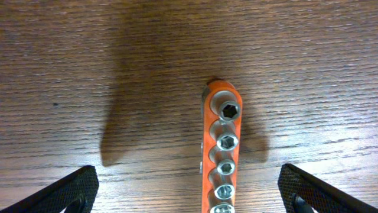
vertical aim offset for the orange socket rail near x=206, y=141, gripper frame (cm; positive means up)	+2.0
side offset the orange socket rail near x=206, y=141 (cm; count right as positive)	+0.9
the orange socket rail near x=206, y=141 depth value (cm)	8.6
